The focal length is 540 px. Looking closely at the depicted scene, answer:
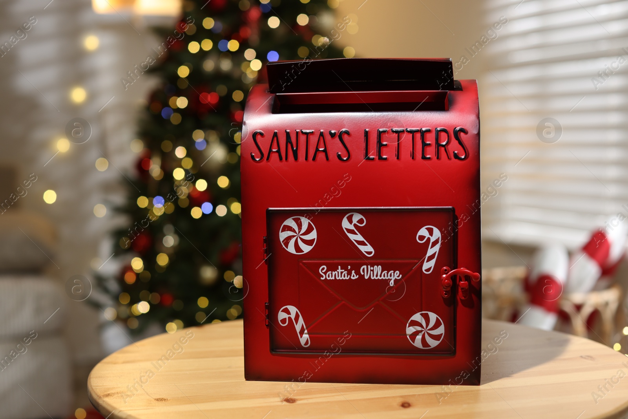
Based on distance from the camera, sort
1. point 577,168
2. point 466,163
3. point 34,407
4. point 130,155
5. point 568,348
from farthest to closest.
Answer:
1. point 130,155
2. point 34,407
3. point 577,168
4. point 568,348
5. point 466,163

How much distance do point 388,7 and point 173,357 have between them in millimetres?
2049

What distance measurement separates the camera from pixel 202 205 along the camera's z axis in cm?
211

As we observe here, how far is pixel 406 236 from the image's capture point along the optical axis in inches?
30.9

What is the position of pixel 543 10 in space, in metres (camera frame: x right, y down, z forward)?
(0.88, -0.77, 2.07)

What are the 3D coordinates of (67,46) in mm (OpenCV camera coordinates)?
(-1316, -867, 2865)

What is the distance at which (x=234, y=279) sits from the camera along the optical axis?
2.16 metres

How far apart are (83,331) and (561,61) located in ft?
8.70

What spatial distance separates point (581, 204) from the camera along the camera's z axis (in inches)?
77.9

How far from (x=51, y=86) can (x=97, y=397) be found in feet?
8.28

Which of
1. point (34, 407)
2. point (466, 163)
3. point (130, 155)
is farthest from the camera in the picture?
point (130, 155)

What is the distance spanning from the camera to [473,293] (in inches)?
30.5

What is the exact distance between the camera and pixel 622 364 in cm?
85

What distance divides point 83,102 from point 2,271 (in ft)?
3.14

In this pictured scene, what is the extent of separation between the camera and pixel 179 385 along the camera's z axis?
0.78 metres

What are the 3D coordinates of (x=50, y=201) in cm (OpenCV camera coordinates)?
(-141, -4, 286)

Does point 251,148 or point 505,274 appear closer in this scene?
point 251,148

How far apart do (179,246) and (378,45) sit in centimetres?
130

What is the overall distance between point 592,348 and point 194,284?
61.1 inches

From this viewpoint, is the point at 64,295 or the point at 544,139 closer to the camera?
the point at 544,139

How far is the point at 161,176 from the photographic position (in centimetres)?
221

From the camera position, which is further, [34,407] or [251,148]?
[34,407]

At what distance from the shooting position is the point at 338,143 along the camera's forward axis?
2.58 ft
